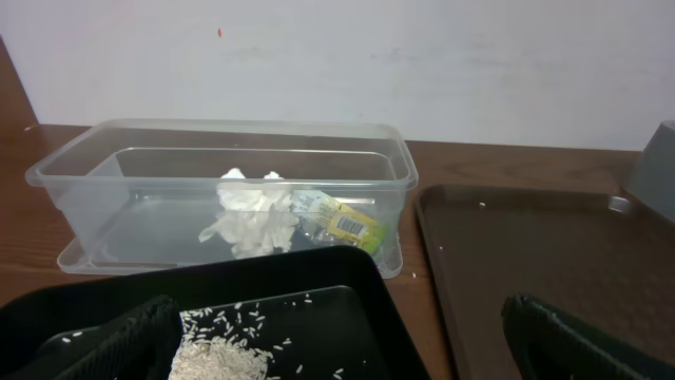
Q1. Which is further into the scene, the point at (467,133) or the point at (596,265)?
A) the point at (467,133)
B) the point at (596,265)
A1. A)

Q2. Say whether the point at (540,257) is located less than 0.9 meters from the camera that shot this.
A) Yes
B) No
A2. A)

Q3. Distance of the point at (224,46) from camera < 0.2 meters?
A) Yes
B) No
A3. B)

